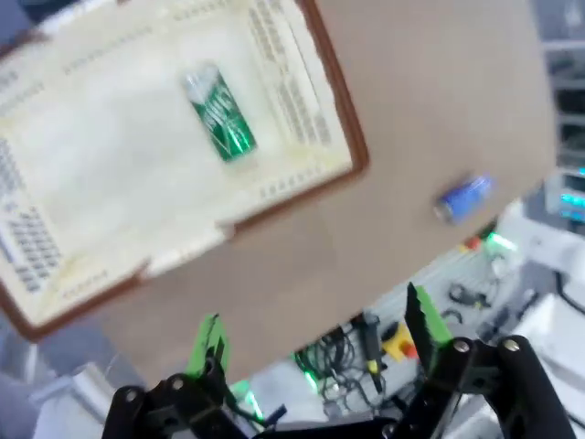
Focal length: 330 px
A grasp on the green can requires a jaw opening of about 1.9 inches.
